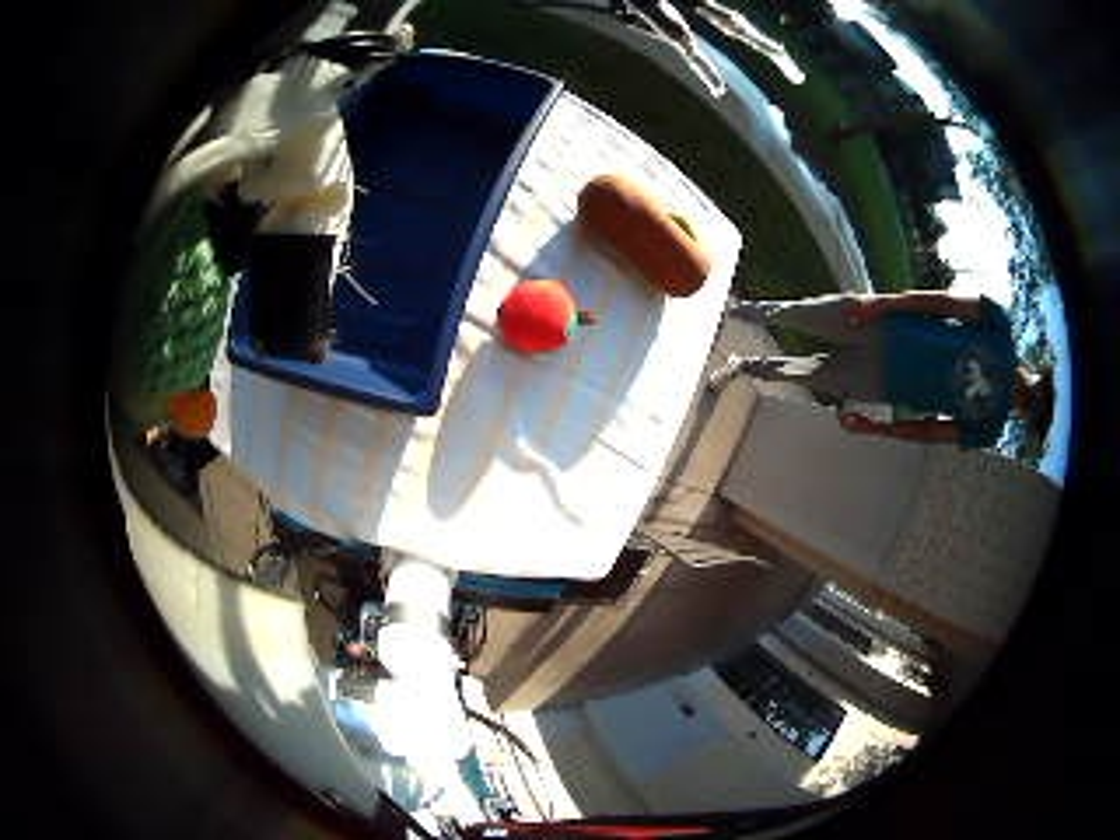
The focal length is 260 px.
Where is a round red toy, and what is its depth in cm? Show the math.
Position in the image: (537, 313)
Edge pixels: (508, 344), (568, 291)
Size in pixels = sqrt((568 - 508)^2 + (344 - 291)^2) = 80 px
Physical size: about 8.4 cm
Depth = focal length * physical size / size in pixels = 260 * 8.4 / 80 = 27.3 cm
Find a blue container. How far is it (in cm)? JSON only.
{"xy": [432, 208], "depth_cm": 24.1}
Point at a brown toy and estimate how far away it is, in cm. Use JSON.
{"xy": [621, 211], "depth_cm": 26.1}
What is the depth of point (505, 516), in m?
0.328
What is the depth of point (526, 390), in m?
0.319
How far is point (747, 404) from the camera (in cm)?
158.4
